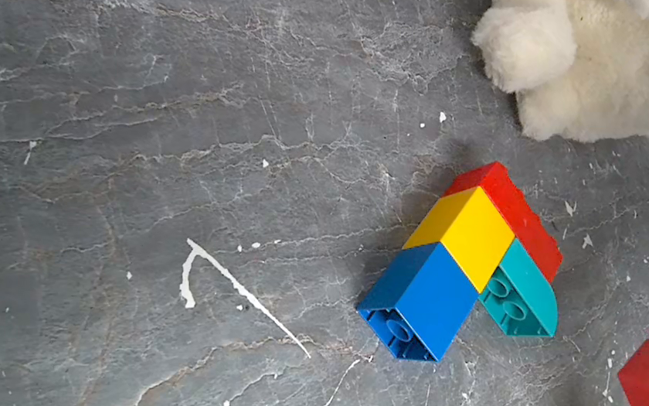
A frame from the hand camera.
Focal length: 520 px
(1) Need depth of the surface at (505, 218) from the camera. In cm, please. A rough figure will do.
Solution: 25 cm
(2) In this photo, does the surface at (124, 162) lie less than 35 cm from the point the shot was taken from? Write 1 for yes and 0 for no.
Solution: 1
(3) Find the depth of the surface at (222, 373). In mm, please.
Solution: 210 mm
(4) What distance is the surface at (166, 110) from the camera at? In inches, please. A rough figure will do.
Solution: 9 in
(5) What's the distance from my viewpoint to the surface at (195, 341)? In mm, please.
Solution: 208 mm
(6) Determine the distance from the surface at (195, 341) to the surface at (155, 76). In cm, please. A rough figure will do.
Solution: 10 cm
